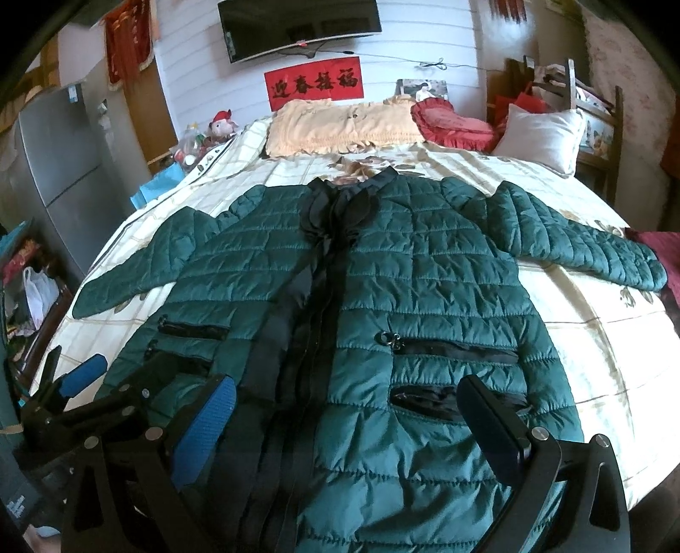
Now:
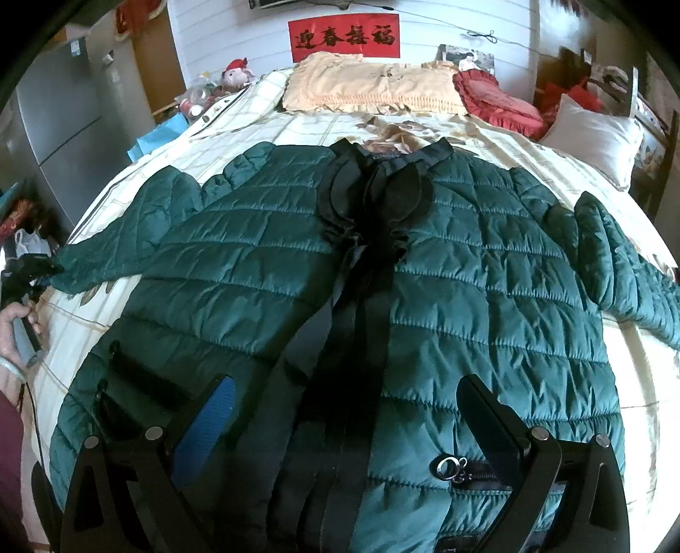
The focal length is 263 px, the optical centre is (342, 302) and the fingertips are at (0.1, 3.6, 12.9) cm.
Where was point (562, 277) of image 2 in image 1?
[472, 239]
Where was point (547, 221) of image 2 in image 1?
[463, 207]
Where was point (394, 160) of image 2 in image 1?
[352, 188]
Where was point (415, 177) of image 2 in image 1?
[366, 197]
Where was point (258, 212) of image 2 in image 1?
[262, 231]
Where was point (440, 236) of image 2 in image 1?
[382, 230]
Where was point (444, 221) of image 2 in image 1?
[386, 222]
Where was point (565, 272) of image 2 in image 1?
[475, 236]
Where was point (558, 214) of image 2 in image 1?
[472, 200]
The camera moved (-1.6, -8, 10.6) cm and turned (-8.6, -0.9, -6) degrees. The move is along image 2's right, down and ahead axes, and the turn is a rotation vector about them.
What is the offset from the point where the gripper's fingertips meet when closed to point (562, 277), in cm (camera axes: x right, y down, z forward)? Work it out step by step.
In image 1: (472, 239)
Lens distortion: too large to triangulate
Depth by eye ≈ 16.7 cm
Right of the camera ≈ 19.0 cm
Down from the camera ≈ -2.1 cm
Offset = (right, down, depth) − fingertips = (19.0, -2.1, 16.7) − (0.1, 3.6, 12.9) = (18.9, -5.7, 3.8) cm
Between the fingers? no
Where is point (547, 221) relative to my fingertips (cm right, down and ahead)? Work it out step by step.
In image 1: (463, 207)
Lens distortion: too large to triangulate
Depth by eye ≈ 20.0 cm
Right of the camera ≈ 21.0 cm
Down from the camera ≈ -8.3 cm
Offset = (right, down, depth) − fingertips = (21.0, -8.3, 20.0) − (0.1, 3.6, 12.9) = (20.9, -11.9, 7.1) cm
Between the fingers? no
